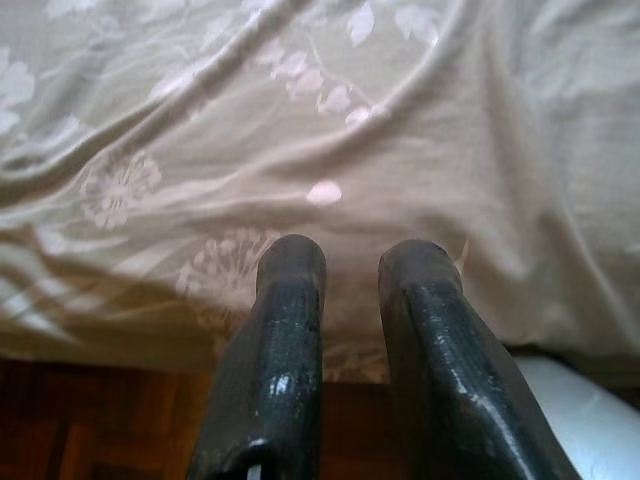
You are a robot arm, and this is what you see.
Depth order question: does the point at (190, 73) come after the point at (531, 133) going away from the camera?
yes
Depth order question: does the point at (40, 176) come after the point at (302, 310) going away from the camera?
yes
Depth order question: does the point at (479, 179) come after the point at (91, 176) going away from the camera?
no
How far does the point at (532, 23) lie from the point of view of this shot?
The camera is 27.3 cm from the point at (532, 23).
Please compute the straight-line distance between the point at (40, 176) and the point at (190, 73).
They're about 13.4 cm apart.
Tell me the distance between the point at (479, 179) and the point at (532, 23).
Roughly 12.2 cm.
